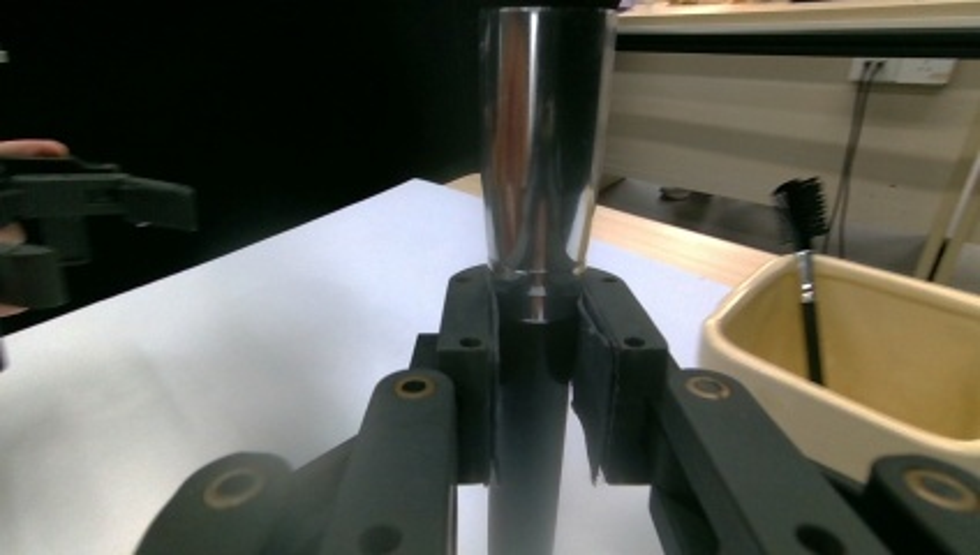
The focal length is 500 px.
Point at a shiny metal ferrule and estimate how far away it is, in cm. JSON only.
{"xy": [546, 45], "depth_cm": 6.7}
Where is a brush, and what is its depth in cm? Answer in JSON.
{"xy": [798, 195], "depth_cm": 19.5}
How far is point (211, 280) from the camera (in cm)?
47.5
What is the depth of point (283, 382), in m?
0.338
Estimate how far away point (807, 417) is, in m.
0.145
